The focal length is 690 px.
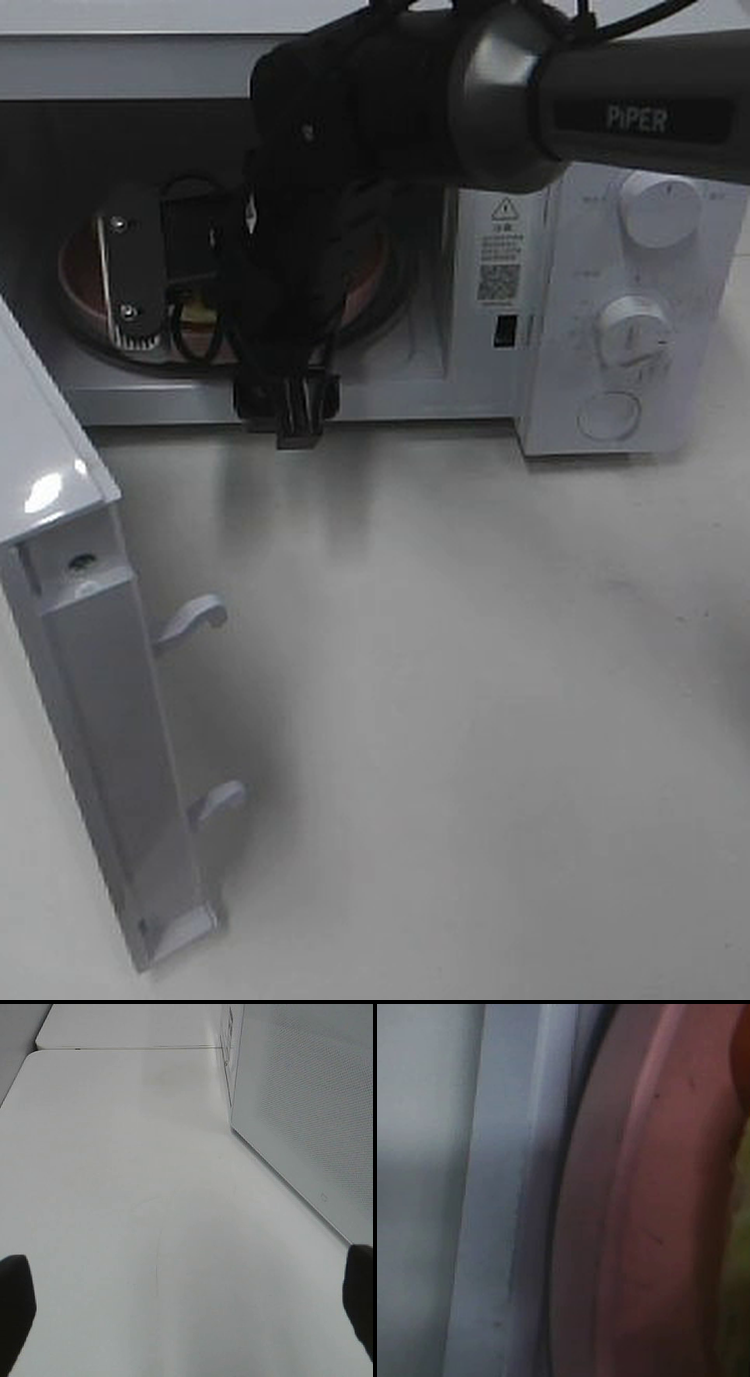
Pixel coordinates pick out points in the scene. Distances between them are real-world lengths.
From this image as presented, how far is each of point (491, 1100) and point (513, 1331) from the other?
0.048m

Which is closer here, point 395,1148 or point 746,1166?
point 746,1166

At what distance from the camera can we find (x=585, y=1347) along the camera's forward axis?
0.110 m

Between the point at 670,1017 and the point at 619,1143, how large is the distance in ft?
0.065

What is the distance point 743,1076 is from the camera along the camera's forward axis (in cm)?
14.2

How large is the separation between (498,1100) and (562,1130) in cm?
1.7

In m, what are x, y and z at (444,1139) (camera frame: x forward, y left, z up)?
(0.178, 0.031, 0.013)

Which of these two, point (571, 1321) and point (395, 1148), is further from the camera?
point (395, 1148)

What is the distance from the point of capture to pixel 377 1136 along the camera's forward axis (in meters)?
0.169

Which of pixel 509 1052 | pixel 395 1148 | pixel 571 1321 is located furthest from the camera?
pixel 395 1148

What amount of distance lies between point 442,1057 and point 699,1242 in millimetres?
78

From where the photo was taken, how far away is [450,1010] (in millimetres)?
171

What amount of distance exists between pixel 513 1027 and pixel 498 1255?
0.046 m

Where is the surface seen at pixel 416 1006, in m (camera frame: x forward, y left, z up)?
(0.167, 0.036, 0.045)

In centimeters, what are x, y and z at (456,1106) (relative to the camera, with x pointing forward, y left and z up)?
(17.7, 2.8, 2.2)

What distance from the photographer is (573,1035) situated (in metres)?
0.132

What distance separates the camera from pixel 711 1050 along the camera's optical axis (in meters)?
0.141

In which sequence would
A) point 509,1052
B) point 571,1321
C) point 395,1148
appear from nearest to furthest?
point 571,1321 < point 509,1052 < point 395,1148

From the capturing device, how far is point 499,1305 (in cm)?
14.2

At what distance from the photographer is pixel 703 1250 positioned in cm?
15.0

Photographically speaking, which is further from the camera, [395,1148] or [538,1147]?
[395,1148]

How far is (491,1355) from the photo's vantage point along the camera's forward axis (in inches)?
5.67
